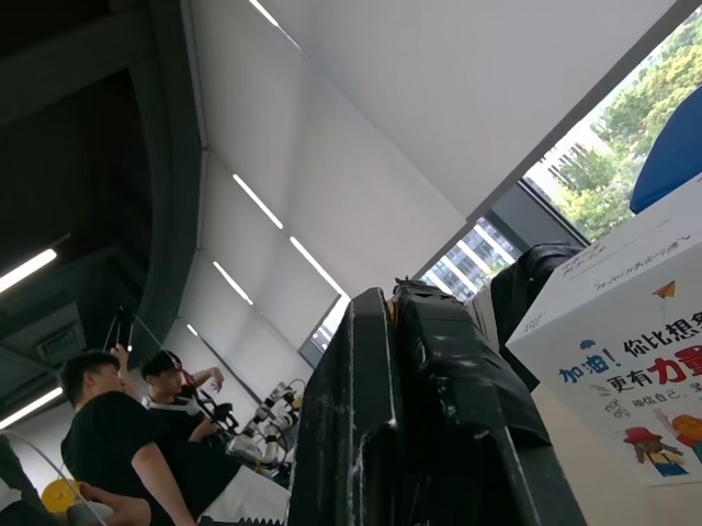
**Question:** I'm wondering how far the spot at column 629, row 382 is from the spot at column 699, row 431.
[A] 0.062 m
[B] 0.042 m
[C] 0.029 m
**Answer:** [B] 0.042 m

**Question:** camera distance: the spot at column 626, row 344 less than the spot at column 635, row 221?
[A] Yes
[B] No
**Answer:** [A] Yes

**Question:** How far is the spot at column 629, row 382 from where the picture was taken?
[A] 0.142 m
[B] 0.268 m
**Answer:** [B] 0.268 m

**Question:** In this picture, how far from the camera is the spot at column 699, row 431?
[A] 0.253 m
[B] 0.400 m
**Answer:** [A] 0.253 m

